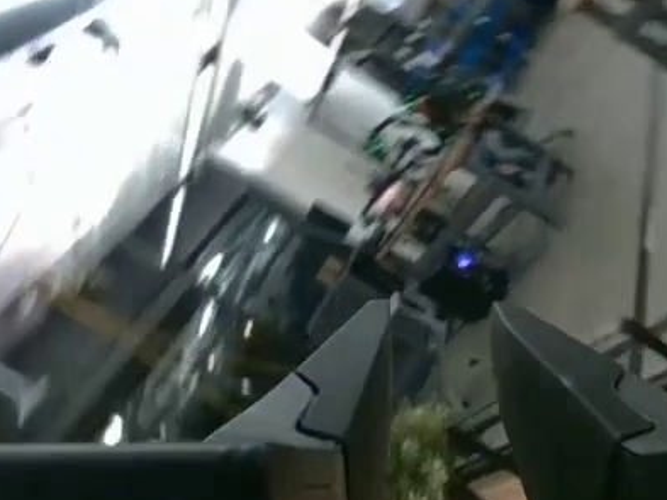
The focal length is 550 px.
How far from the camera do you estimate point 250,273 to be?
180.56 inches

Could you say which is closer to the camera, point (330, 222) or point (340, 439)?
point (340, 439)

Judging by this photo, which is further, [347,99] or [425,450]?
[347,99]

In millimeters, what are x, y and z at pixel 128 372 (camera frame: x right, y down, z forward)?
(-1538, 924, 4454)

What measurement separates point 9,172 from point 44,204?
417 millimetres

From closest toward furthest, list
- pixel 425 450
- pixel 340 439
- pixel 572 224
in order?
pixel 340 439, pixel 425 450, pixel 572 224

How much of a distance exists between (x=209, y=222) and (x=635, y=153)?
3237 mm

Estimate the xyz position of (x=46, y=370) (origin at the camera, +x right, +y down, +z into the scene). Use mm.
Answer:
(-2116, 894, 4437)

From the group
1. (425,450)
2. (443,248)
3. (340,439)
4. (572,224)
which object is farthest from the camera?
(443,248)

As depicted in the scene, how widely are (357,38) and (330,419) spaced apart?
470.0cm

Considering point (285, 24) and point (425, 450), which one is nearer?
point (425, 450)

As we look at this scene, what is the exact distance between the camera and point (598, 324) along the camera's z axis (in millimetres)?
2509

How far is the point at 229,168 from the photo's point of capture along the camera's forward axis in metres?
4.73

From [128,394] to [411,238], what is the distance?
96.53 inches

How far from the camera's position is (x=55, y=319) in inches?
178.07

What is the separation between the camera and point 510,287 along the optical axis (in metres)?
3.97

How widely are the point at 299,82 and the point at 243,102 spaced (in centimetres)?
50.3

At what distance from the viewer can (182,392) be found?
442.7 centimetres

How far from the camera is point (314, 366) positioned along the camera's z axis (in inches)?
3.08

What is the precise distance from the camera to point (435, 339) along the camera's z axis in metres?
3.40

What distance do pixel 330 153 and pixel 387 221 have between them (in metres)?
0.79

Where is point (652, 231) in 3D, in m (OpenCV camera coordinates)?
(1.548, -0.089, 2.516)

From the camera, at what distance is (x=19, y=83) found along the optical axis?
10.207 feet
